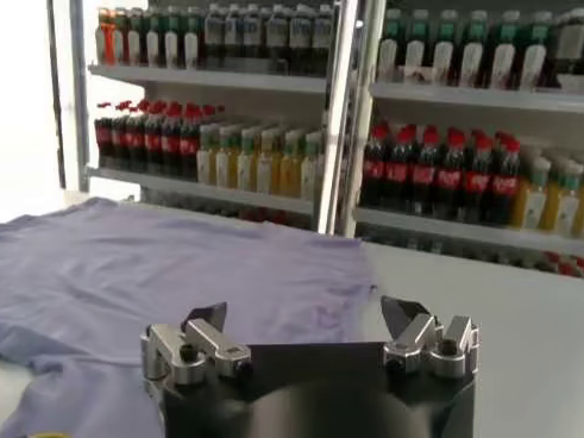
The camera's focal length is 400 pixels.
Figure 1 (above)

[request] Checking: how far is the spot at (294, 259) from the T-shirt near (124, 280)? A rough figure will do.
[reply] 8 inches.
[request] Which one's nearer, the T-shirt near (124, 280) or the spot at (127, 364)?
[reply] The spot at (127, 364).
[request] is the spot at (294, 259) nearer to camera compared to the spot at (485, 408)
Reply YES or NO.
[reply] NO.
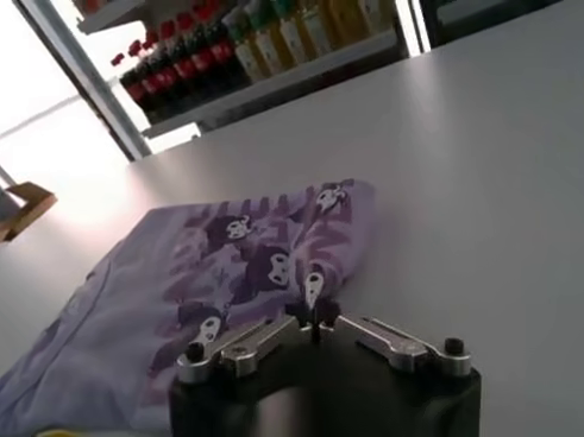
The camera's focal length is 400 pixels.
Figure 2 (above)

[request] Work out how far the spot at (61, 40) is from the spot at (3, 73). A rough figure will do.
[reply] 23 inches.
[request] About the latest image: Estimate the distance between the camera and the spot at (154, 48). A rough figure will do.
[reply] 48 inches.
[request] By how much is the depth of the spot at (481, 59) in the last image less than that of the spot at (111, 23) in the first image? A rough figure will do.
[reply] 24 inches.
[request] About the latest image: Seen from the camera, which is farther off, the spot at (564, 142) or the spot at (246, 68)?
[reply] The spot at (246, 68).
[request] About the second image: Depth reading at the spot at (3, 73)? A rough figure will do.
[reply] 89 inches.
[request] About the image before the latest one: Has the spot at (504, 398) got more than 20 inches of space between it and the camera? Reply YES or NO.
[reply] NO.
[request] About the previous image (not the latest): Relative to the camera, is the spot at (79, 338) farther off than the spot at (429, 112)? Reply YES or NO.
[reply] NO.
